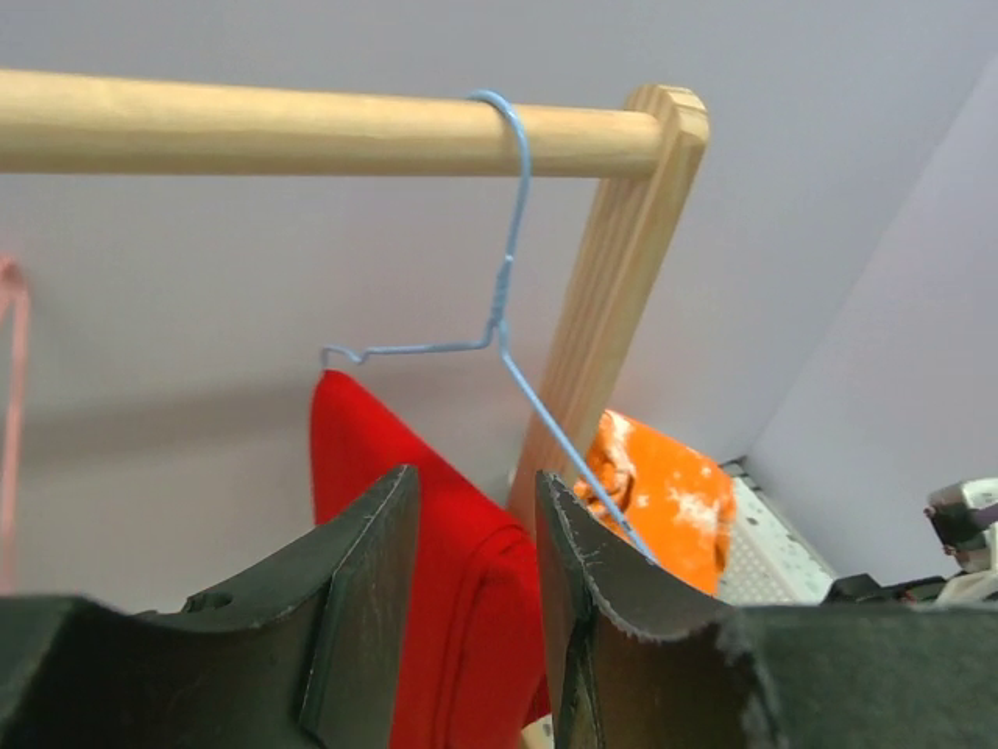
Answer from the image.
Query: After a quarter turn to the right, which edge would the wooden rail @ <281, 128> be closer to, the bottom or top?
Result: Top
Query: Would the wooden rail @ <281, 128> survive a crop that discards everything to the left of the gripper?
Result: No
